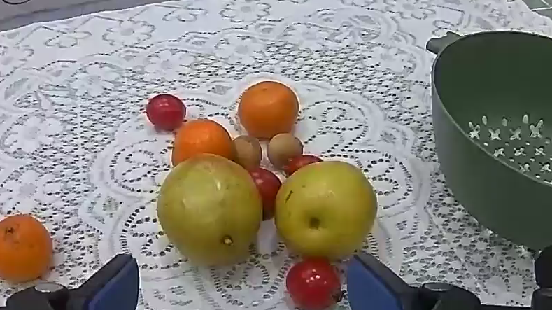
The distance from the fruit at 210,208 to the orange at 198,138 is 3in.
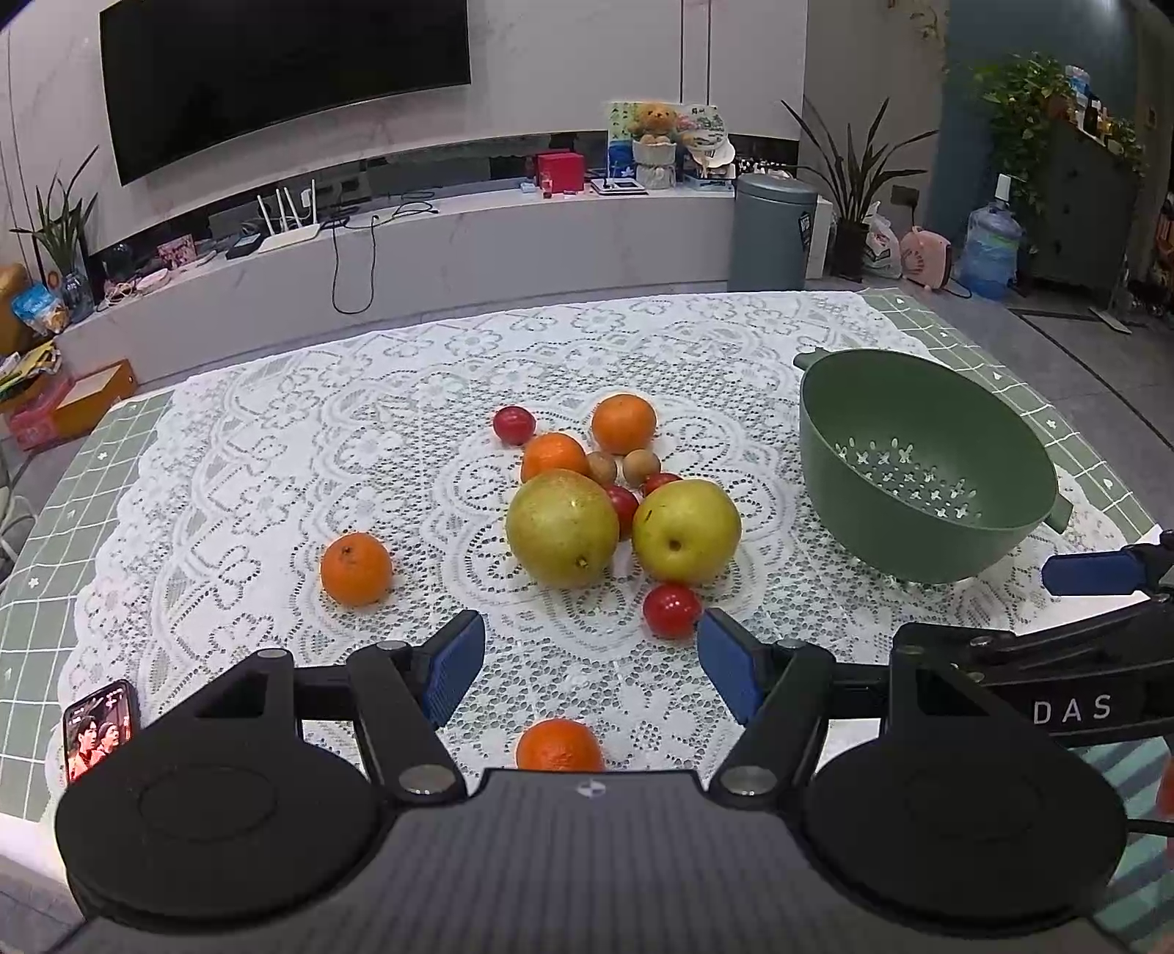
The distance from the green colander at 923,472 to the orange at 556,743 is 14in.
